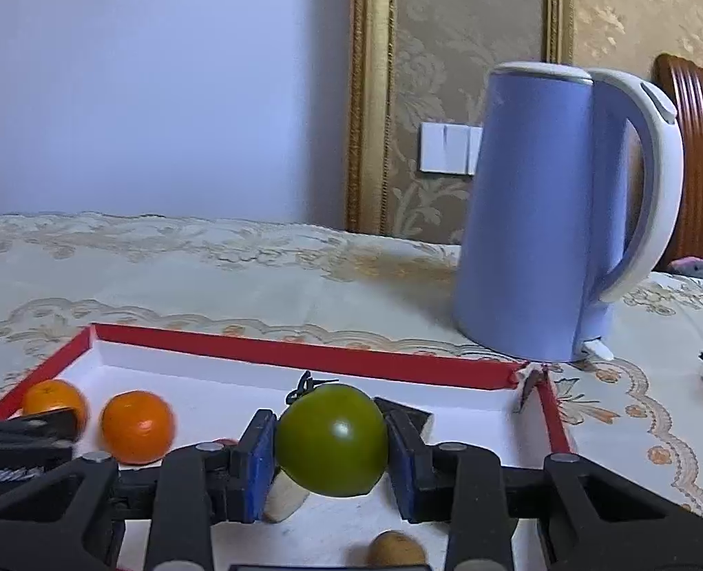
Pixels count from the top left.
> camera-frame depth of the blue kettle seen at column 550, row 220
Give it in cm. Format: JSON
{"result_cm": 36.7}
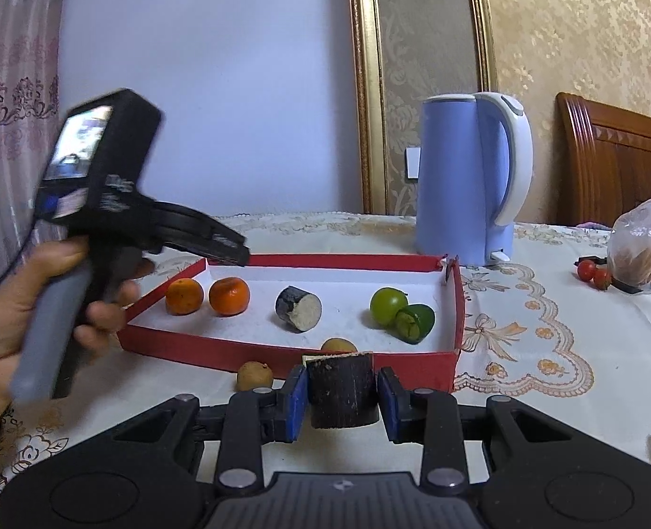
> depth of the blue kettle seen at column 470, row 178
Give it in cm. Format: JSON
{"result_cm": 42.2}
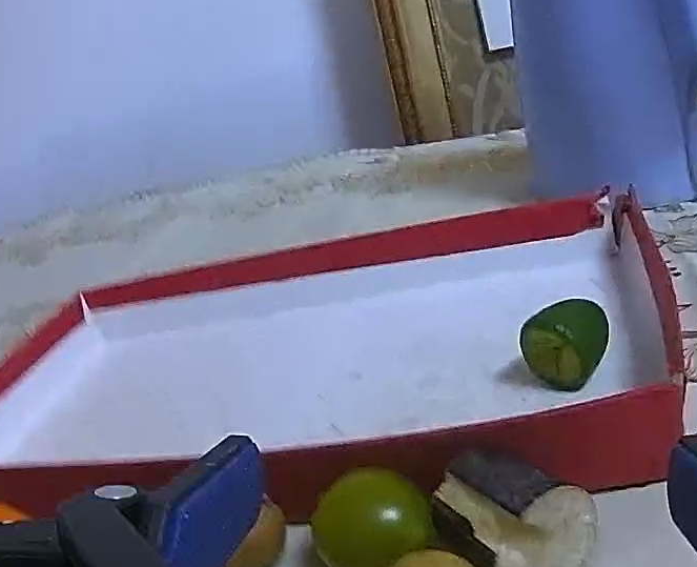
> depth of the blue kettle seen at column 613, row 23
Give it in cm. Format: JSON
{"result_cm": 42.6}
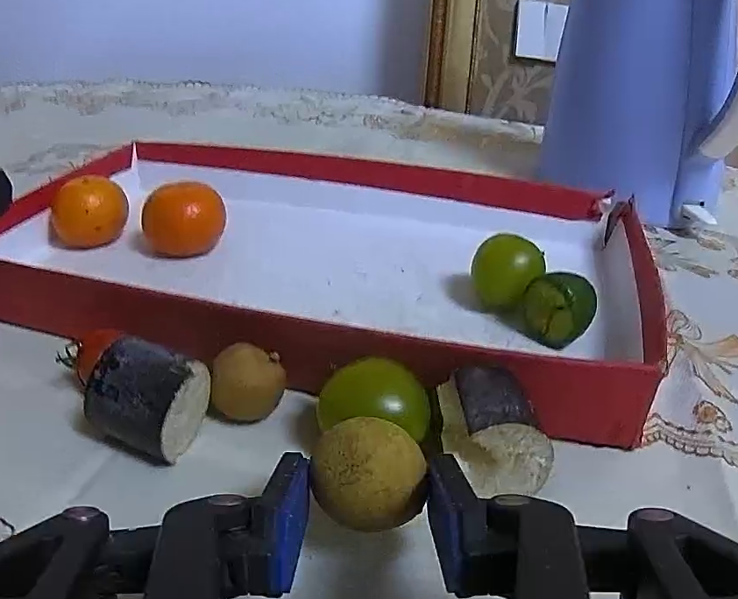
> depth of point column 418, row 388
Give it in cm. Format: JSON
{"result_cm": 20.5}
